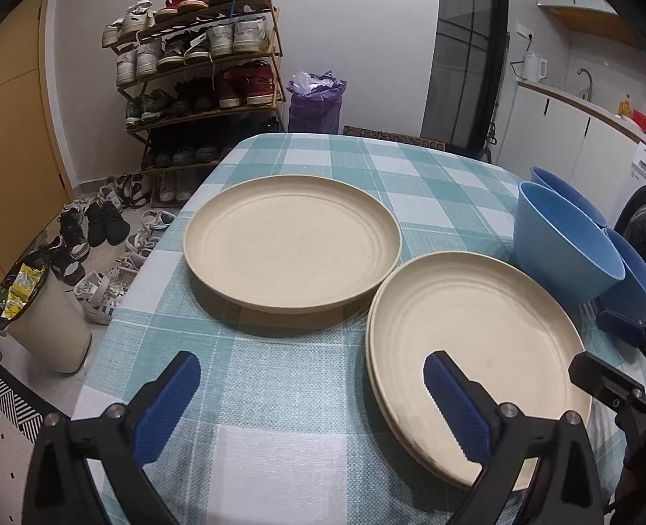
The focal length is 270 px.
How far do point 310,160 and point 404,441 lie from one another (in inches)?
15.93

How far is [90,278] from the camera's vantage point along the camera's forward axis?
57.5 cm

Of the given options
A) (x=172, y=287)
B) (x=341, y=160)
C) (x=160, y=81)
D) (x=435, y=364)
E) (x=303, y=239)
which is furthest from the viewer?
(x=160, y=81)

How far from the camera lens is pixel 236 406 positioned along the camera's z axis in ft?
0.46

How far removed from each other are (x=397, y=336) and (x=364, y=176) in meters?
0.28

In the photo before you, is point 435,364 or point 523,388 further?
point 523,388

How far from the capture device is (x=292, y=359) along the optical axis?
168mm

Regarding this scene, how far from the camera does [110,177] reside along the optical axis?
1084 millimetres

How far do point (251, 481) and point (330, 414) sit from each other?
62 mm

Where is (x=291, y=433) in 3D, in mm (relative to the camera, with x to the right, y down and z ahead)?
(-17, 98, 130)

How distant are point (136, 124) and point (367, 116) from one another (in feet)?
3.23

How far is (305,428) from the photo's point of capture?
134 millimetres

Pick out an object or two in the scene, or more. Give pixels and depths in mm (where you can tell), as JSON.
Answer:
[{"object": "purple bag", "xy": [314, 102], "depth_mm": 736}, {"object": "bin", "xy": [43, 316]}, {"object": "shoe rack", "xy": [200, 85], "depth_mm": 801}]

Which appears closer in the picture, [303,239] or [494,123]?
[303,239]

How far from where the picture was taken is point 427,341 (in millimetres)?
175

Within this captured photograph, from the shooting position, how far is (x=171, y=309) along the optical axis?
0.611ft

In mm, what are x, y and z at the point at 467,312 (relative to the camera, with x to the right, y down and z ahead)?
(120, 40, 196)

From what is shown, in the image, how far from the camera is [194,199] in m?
0.31
